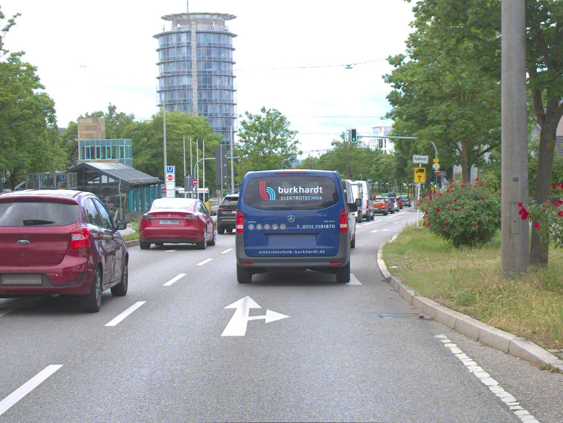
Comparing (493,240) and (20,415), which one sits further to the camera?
(493,240)

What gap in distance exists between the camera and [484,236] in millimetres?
28074

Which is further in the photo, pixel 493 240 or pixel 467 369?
pixel 493 240

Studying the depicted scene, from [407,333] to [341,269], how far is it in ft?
22.8

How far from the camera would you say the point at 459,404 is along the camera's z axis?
858cm

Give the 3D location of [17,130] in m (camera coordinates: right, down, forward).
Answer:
(-16.63, -5.05, 76.15)

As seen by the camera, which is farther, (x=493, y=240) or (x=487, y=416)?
(x=493, y=240)

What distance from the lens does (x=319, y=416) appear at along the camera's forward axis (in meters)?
8.20

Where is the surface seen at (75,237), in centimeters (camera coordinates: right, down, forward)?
(-240, 29, 1411)

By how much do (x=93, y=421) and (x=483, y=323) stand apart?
552 centimetres

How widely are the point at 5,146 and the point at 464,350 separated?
6479 cm

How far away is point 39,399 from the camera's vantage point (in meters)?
8.79

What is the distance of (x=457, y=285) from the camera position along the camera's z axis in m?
16.8

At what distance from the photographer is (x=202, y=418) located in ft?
26.6

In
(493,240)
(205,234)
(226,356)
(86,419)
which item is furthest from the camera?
(205,234)

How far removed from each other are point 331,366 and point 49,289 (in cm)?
465

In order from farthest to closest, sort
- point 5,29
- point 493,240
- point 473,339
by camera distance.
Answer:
point 5,29 → point 493,240 → point 473,339

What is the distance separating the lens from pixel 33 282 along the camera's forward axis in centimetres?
1400

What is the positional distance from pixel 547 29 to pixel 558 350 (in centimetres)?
802

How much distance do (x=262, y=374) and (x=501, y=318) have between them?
3.47 meters

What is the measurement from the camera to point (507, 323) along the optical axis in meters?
12.0

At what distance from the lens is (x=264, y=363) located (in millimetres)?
10597

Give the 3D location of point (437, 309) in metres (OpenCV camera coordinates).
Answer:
(1.84, 1.15, 14.23)
